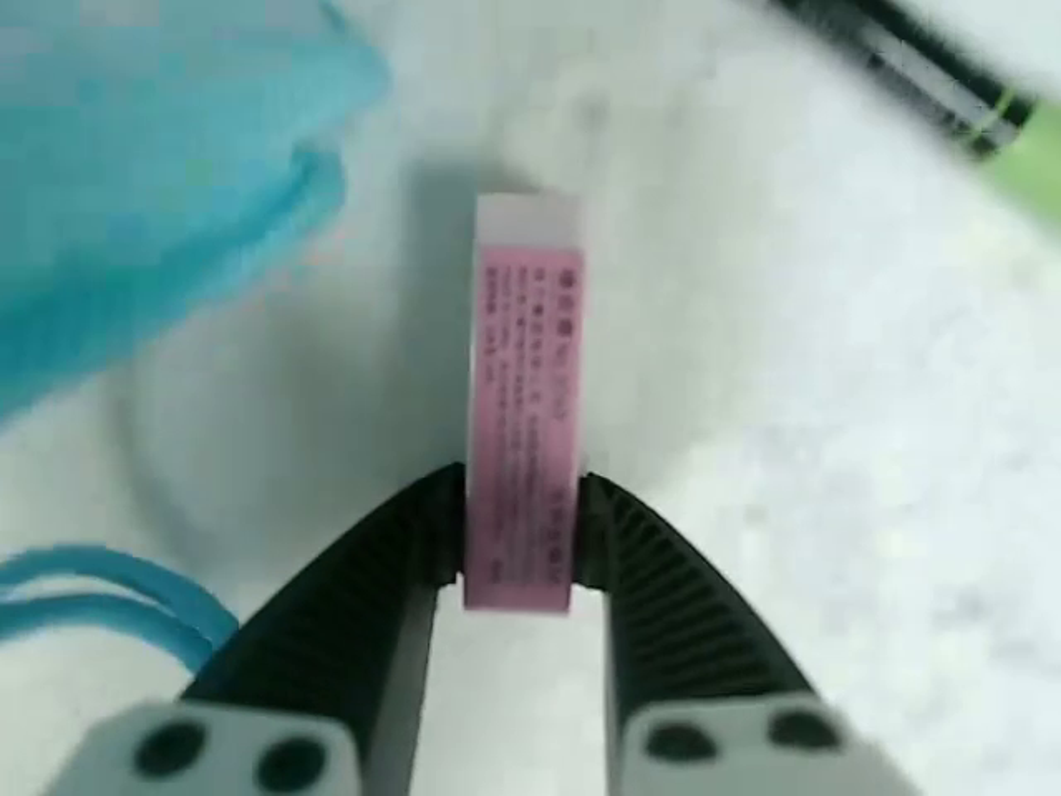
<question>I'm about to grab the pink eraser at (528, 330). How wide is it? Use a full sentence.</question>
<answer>Measured across, the pink eraser at (528, 330) comes to 1.7 cm.</answer>
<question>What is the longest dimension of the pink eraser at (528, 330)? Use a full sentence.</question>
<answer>Tip to tip, the pink eraser at (528, 330) measures about 6.5 cm.</answer>
